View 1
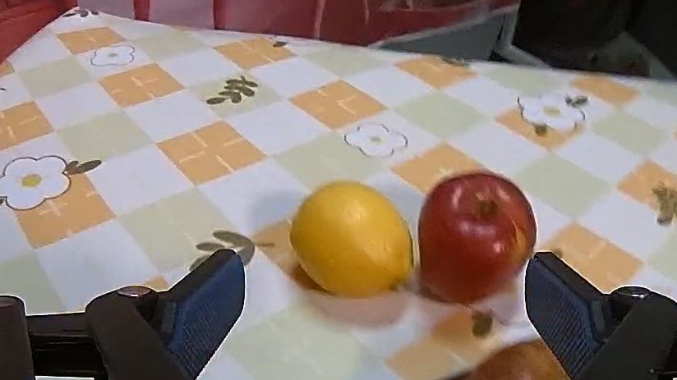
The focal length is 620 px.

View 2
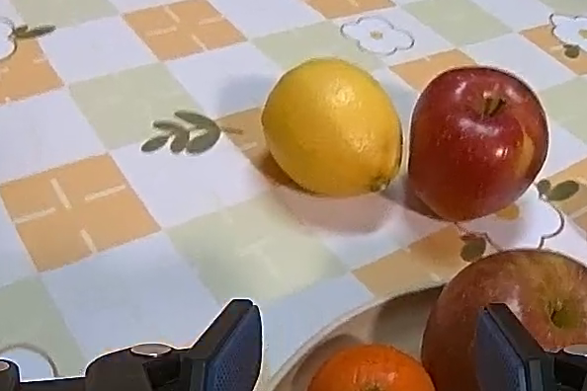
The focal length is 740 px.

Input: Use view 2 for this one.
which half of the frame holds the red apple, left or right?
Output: right
